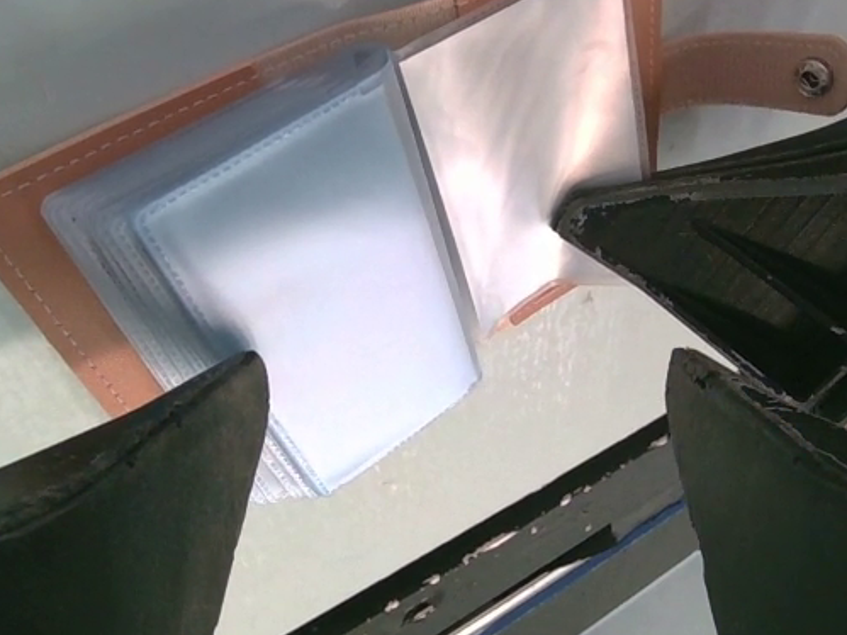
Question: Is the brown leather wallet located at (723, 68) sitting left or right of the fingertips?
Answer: Right

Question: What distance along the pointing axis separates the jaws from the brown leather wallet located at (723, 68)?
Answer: Roughly 3.5 in

